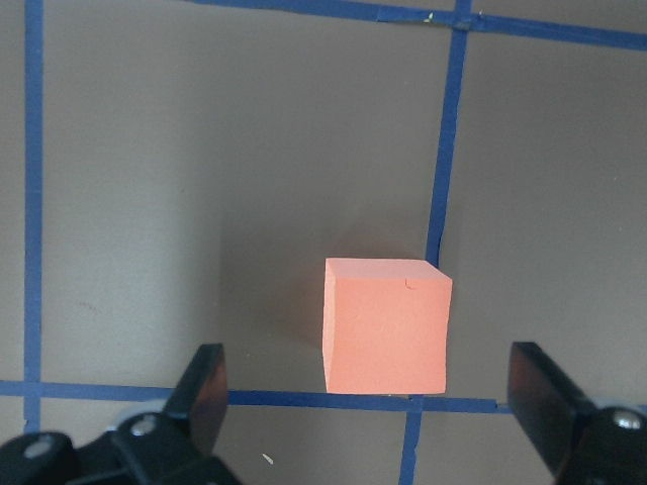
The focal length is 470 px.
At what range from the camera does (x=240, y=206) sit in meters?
0.286

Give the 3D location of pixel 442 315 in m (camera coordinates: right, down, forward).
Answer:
(0.057, 0.038, 0.243)

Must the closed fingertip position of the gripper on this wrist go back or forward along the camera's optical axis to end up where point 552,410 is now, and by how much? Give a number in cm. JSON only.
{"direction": "back", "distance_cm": 4.5}

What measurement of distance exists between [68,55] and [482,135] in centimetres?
24.8

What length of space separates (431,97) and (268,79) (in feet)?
0.322

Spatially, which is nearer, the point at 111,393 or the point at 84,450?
the point at 84,450

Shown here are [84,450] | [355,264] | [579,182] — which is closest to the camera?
[84,450]

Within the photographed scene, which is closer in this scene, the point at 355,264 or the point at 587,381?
the point at 355,264

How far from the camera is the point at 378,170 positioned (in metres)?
0.289

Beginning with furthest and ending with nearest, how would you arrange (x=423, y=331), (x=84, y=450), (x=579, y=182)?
(x=579, y=182)
(x=423, y=331)
(x=84, y=450)

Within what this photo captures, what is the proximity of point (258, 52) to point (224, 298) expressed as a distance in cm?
14.9

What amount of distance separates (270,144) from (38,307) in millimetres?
171

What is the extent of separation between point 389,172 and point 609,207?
145 mm

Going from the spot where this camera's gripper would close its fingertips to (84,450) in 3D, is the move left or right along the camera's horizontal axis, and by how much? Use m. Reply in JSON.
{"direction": "left", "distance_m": 0.065}

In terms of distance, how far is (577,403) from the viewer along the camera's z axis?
0.356 feet

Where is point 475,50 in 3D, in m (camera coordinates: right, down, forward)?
(0.087, -0.115, 0.284)

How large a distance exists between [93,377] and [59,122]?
0.509 ft

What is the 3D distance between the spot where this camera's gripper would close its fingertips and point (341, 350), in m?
0.086

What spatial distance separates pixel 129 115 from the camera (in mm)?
275

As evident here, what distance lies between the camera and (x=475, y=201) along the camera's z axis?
296 millimetres

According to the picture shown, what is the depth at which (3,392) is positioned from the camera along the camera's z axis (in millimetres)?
290

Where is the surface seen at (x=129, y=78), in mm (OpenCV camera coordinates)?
(-116, -94, 272)

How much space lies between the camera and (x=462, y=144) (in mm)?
291

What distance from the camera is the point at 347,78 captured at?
28.1 cm

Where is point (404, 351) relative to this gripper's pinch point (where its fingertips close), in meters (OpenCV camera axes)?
(0.026, 0.018, 0.085)

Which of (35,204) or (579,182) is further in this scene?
(579,182)

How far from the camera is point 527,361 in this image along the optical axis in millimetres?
131
